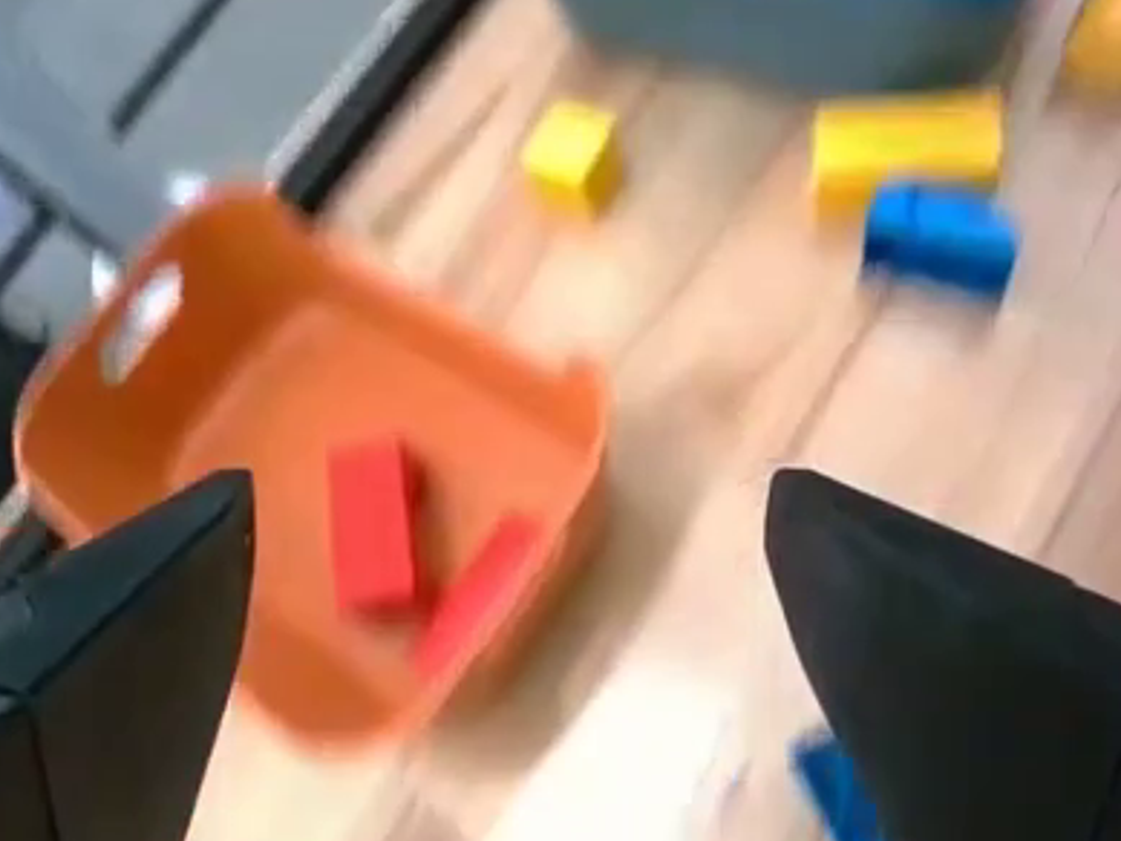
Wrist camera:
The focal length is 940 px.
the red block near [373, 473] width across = 3 centimeters
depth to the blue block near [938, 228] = 31 centimeters
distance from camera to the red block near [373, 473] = 34 centimeters
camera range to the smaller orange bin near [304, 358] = 42 centimeters
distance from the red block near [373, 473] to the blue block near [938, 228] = 21 centimeters
